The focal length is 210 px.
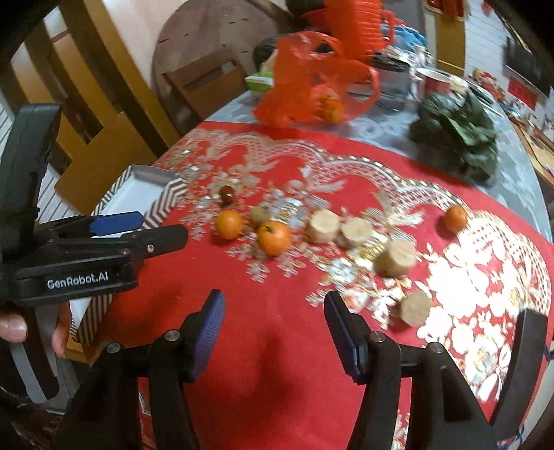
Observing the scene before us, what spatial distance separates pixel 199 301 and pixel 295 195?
0.561 ft

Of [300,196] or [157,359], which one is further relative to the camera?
[300,196]

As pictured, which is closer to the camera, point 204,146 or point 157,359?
point 157,359

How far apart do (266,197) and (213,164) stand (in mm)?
143

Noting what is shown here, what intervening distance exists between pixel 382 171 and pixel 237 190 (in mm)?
204

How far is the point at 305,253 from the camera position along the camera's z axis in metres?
0.22

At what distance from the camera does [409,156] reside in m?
0.26

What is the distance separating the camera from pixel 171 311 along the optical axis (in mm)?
220

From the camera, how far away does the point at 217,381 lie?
0.552 feet

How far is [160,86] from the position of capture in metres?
0.67

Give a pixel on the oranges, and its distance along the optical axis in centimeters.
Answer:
(274, 238), 20.4 centimeters

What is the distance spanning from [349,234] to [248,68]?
106.1 cm

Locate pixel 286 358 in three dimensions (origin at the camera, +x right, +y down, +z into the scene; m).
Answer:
(0.012, 0.107, 0.168)

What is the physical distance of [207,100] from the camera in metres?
0.74

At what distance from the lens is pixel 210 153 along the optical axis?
0.37 metres

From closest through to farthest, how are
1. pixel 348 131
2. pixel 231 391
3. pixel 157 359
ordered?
pixel 157 359
pixel 231 391
pixel 348 131

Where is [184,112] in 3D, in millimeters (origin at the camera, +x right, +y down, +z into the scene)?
(-417, -592, 805)

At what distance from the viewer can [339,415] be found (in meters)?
0.13
